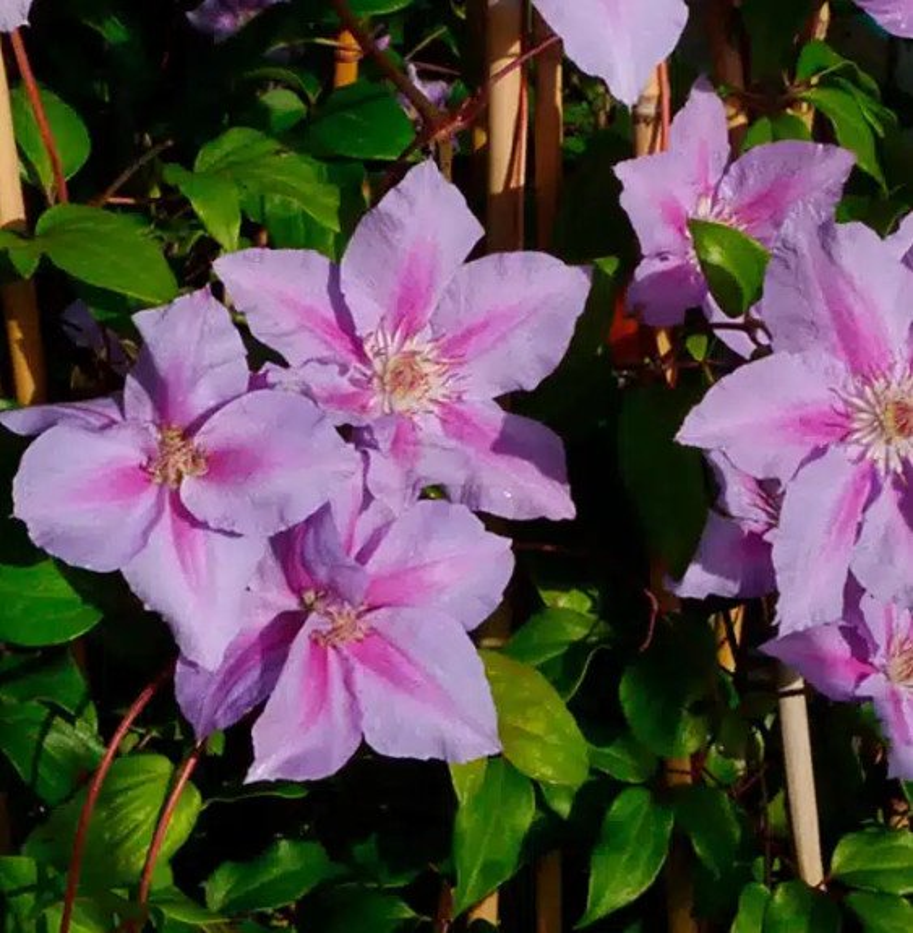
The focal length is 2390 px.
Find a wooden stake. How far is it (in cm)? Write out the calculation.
Pixel: (800, 776)
Edges: (787, 667), (813, 886)
Size in the image = sqrt((813 - 787)^2 + (886 - 667)^2) = 221 px
Physical size ≈ 9.5 cm
Distance from the camera = focal length * physical size / size in the image = 2390 * 9.5 / 221 = 102.7 cm
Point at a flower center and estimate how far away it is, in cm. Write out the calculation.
Pixel: (406, 374)
Edges: (368, 338), (437, 403)
Size in the image = sqrt((437 - 368)^2 + (403 - 338)^2) = 95 px
Physical size ≈ 3.4 cm
Distance from the camera = focal length * physical size / size in the image = 2390 * 3.4 / 95 = 85.5 cm
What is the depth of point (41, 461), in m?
0.81
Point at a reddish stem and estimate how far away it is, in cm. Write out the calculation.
Pixel: (39, 114)
Edges: (13, 30), (65, 202)
Size in the image = sqrt((65 - 13)^2 + (202 - 30)^2) = 180 px
Physical size ≈ 6.6 cm
Distance from the camera = focal length * physical size / size in the image = 2390 * 6.6 / 180 = 87.6 cm
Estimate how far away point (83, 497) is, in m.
0.81
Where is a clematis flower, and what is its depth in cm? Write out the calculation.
Pixel: (424, 344)
Edges: (245, 250), (573, 507)
Size in the image = sqrt((573 - 245)^2 + (507 - 250)^2) = 417 px
Physical size ≈ 15.1 cm
Distance from the camera = focal length * physical size / size in the image = 2390 * 15.1 / 417 = 86.5 cm
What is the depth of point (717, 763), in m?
1.05
